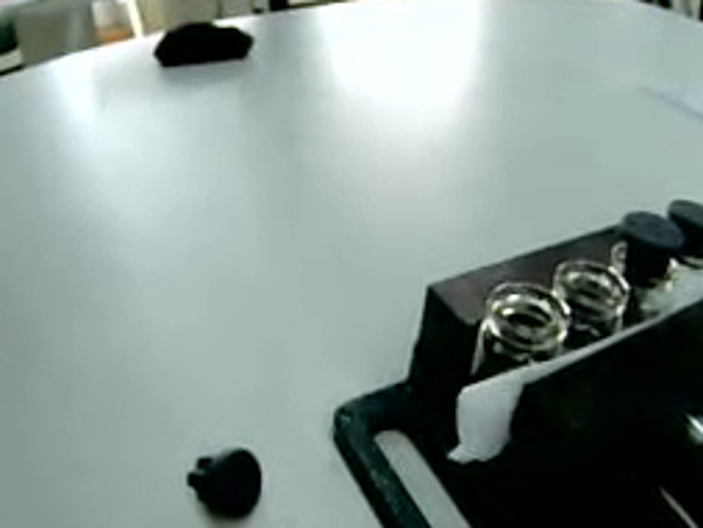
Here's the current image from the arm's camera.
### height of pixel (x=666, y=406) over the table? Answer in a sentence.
Relative to the table, the height of pixel (x=666, y=406) is 41mm.

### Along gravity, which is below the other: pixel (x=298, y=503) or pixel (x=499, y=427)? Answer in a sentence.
Of pixel (x=298, y=503) and pixel (x=499, y=427), pixel (x=298, y=503) is lower.

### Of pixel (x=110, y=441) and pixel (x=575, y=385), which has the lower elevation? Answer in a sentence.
The one that's lower is pixel (x=110, y=441).

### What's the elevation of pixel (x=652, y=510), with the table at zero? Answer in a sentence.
Relative to the table, the height of pixel (x=652, y=510) is 25mm.

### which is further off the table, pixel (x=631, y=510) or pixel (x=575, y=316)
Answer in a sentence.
The one that's higher is pixel (x=575, y=316).

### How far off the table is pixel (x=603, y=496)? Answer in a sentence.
Pixel (x=603, y=496) is 28mm above the table.

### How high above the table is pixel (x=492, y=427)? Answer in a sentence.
Relative to the table, the height of pixel (x=492, y=427) is 37mm.

